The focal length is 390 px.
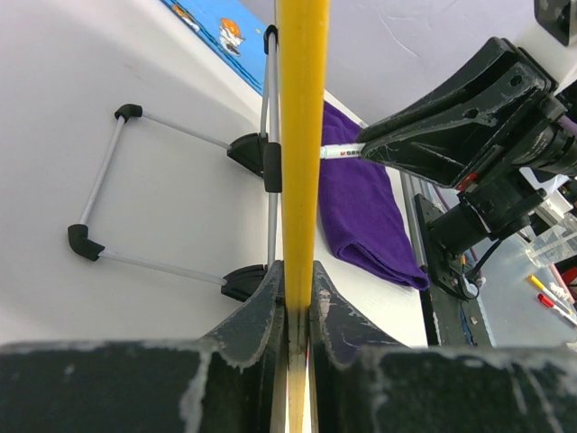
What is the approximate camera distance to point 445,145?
0.28m

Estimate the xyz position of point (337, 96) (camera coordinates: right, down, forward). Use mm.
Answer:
(98, -238, 772)

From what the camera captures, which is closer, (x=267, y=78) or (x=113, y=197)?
(x=113, y=197)

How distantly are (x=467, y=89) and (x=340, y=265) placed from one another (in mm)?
200

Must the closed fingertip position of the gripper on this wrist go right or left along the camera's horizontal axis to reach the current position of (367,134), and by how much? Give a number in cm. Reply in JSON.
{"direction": "right", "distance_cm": 5.5}

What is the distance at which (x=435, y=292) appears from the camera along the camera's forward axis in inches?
19.09

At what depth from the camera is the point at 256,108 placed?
48.5cm

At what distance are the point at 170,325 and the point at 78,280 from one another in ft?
0.19

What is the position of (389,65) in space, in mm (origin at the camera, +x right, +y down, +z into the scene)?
(191, -283, 722)

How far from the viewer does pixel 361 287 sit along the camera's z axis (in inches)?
15.57

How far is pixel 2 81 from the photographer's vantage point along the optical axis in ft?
0.90

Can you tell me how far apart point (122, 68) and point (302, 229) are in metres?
0.35

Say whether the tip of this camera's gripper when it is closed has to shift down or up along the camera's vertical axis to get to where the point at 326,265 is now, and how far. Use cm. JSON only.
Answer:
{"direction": "down", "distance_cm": 2.9}

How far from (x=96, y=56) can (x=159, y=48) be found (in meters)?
0.09

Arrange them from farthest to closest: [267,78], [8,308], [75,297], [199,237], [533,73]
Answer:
[267,78]
[199,237]
[533,73]
[75,297]
[8,308]

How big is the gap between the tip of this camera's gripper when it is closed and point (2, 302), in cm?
15.4

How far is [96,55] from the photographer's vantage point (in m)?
0.35

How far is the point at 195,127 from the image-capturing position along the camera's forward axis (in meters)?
0.38

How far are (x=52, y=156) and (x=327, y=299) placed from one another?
242 millimetres

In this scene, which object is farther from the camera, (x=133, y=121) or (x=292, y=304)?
(x=133, y=121)

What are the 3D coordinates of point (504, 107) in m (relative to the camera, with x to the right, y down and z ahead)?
(0.142, -0.072, 0.249)

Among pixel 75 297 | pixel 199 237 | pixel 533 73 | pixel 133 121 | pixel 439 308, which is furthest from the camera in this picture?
pixel 439 308

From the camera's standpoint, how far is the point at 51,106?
288mm

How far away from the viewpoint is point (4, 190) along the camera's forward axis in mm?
229

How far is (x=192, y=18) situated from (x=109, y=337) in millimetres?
428

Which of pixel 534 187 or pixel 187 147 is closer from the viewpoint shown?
pixel 187 147

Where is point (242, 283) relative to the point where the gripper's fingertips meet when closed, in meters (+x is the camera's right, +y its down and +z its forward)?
(-0.037, 0.030, 0.137)
